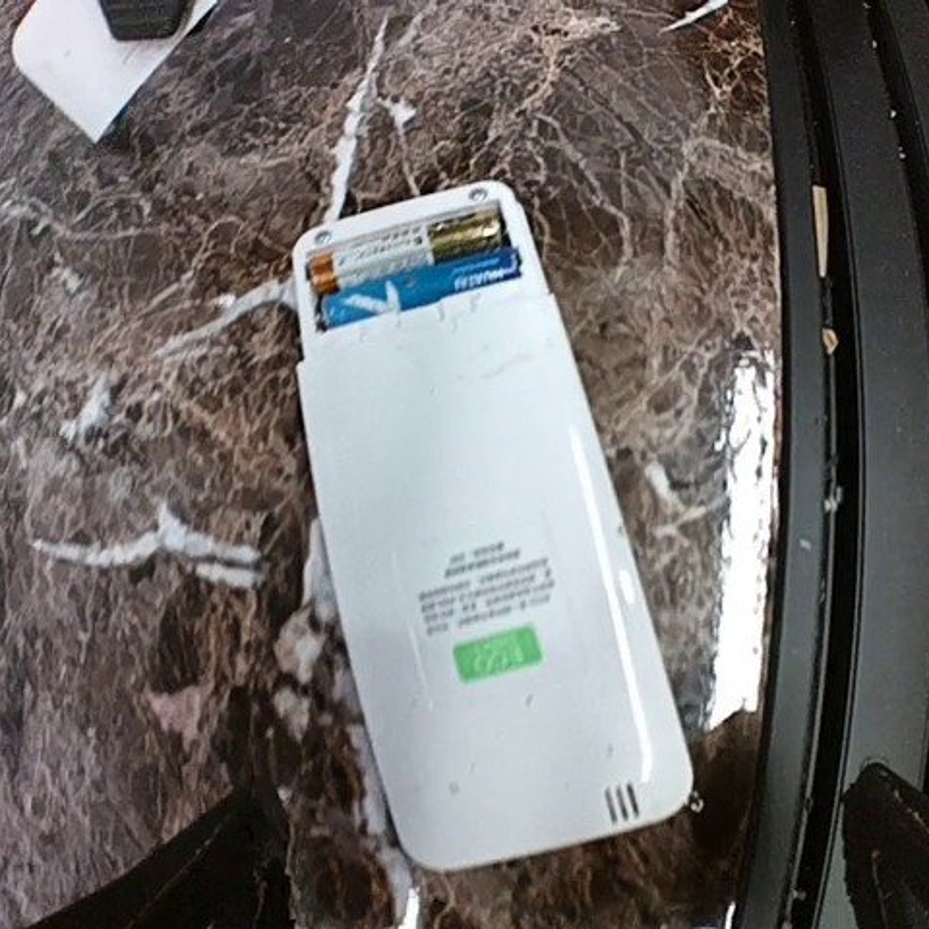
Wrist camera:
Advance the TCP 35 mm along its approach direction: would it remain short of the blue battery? yes
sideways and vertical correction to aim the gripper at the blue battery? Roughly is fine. 31 mm to the left, 67 mm up
